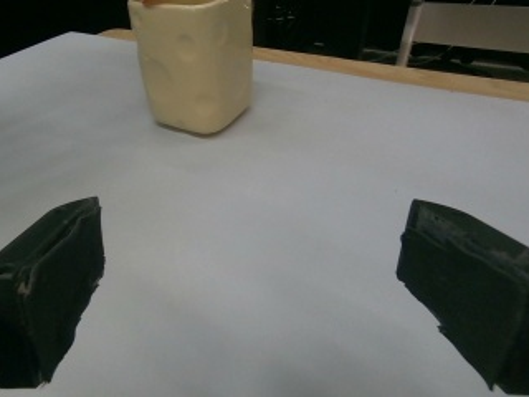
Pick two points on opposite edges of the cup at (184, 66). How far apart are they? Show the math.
Actual span ~ 9.8 cm
Opposite edges: (141, 66), (252, 66)
Span in pixels = 252 - 141 = 111 px
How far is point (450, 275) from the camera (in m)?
0.074
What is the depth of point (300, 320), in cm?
18.5
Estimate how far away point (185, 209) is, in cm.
25.6
